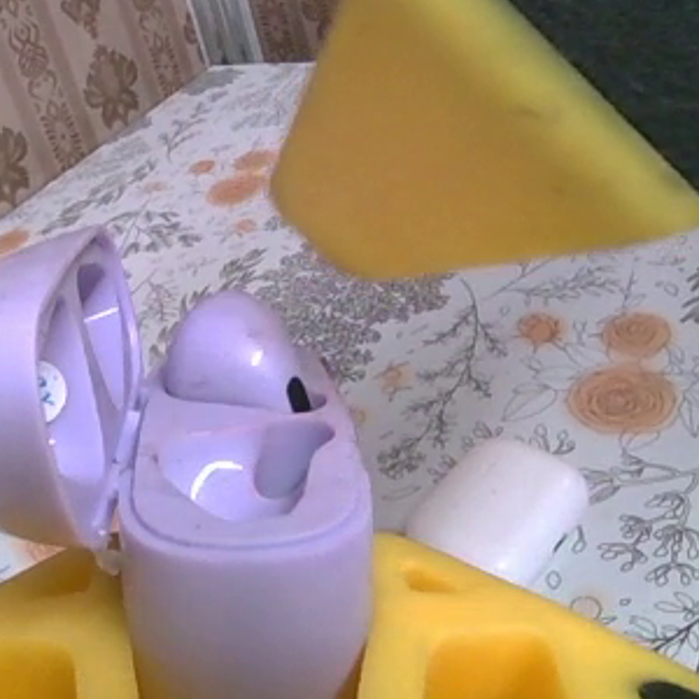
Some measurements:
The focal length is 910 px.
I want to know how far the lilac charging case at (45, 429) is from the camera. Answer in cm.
6.5
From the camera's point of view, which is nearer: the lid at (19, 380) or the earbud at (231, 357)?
lid
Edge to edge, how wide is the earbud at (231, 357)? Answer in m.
0.012
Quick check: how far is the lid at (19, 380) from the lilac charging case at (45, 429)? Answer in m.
0.004
